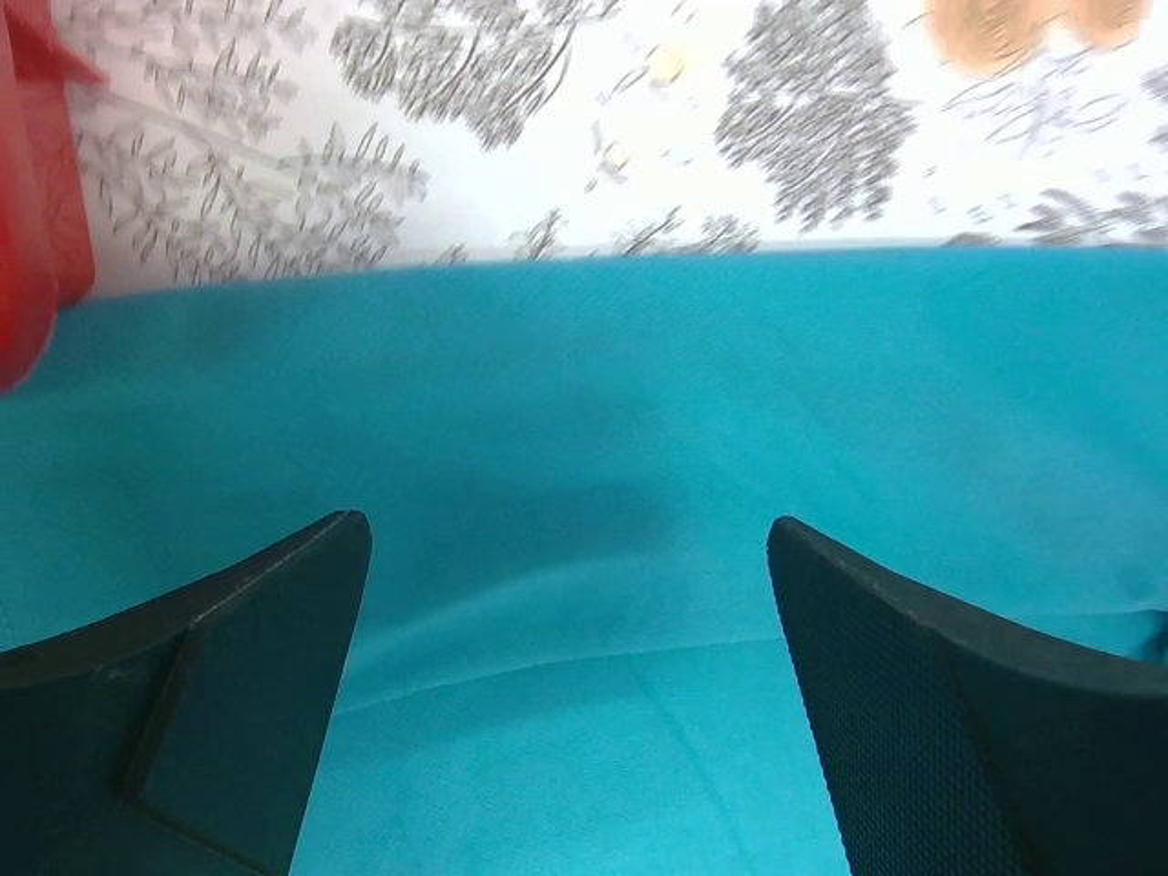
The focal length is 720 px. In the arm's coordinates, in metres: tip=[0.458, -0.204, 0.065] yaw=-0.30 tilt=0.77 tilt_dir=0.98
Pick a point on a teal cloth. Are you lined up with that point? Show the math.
Teal cloth: at (573, 446)
Spot straight below the gripper: (526, 494)
Error right in the picture ≈ 0.012 m
Error up in the picture ≈ 0.012 m
Picture right, in the arm's axes = (cos(yaw), sin(yaw)) = (cos(-0.30), sin(-0.30)) = (0.955, -0.296)
Picture up, in the arm's axes = (-sin(yaw), cos(yaw)) = (0.296, 0.955)
Move = error right × picture right + error up × picture up = 0.012 × (0.955, -0.296) + 0.012 × (0.296, 0.955) = (0.015, 0.008) m
Target = tip + move = (0.458, -0.204) + (0.015, 0.008) = (0.473, -0.196) m
Distance to move = √(0.015² + 0.008²) = 0.017 m
Lined up (within 0.02 m)? 0.017 < 0.02, so yes
